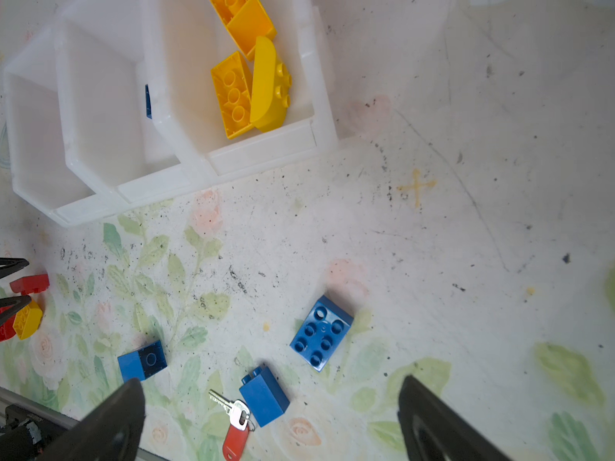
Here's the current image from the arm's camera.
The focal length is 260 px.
- Teleop question: on the wrist feed, do I drive up or down to aim at the key tag?
- Down.
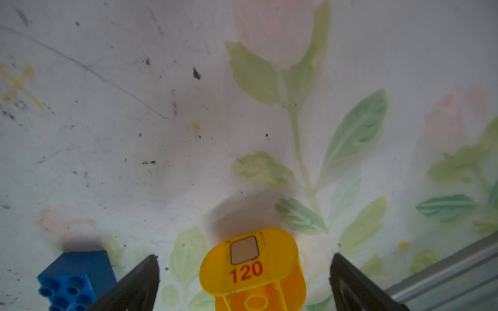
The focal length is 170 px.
- Teleop question: on the wrist feed, do I drive up or down to aim at the yellow lego at (x=251, y=276)?
- Down.
